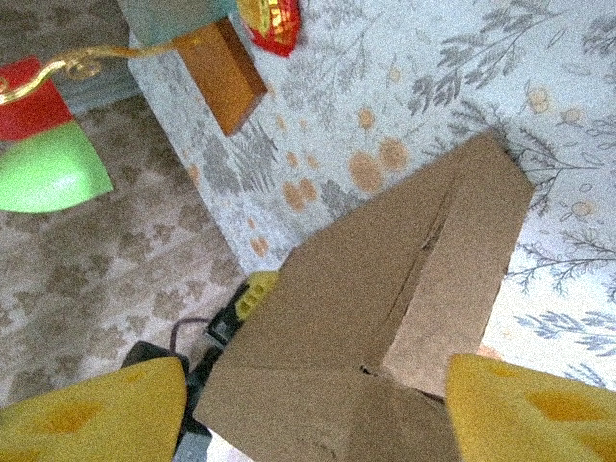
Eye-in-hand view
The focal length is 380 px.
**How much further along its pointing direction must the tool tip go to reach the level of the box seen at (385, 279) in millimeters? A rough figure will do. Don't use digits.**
eighty-six millimetres

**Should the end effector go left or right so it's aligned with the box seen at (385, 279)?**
right

